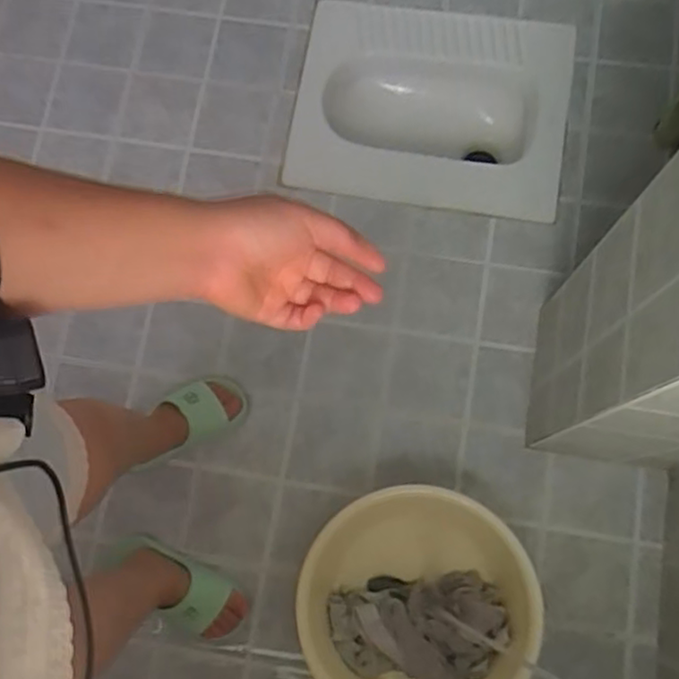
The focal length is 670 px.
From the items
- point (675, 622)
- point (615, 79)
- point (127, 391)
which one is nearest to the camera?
point (675, 622)

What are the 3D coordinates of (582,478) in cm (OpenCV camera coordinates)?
(40.2, 23.2, 110.6)

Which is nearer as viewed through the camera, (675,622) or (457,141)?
(675,622)

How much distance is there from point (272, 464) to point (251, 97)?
691mm

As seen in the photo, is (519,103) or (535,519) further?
(519,103)

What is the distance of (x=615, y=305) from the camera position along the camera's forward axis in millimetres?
795

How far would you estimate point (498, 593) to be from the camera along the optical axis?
1038mm

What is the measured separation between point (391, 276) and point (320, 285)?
0.739 meters

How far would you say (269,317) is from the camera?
1.440 ft

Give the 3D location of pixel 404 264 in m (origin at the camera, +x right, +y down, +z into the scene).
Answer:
(0.113, -0.129, 1.183)

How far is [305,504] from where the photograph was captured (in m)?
1.106

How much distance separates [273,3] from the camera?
4.390ft

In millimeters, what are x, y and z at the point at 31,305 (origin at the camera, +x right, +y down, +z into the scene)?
(-155, -17, 337)

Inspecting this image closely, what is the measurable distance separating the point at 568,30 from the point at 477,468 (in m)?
0.872

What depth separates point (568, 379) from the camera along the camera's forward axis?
0.933m

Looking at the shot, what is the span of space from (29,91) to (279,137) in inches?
19.78

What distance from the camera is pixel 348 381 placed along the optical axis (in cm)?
118.7

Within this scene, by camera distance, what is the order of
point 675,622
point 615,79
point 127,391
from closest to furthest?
point 675,622 → point 127,391 → point 615,79

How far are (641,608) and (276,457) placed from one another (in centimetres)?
62.9

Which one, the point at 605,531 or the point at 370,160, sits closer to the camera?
the point at 605,531

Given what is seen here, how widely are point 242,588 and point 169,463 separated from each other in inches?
9.59

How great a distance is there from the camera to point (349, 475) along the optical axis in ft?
3.659

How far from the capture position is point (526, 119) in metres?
1.369
